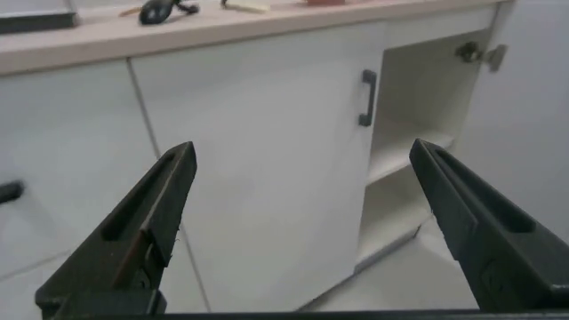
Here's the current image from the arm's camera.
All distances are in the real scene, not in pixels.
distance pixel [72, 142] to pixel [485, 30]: 86.4 centimetres
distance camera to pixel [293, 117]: 46.1 centimetres
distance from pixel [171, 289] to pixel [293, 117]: 35.2 centimetres
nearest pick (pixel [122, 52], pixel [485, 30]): pixel [122, 52]
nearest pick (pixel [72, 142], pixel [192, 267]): pixel [72, 142]
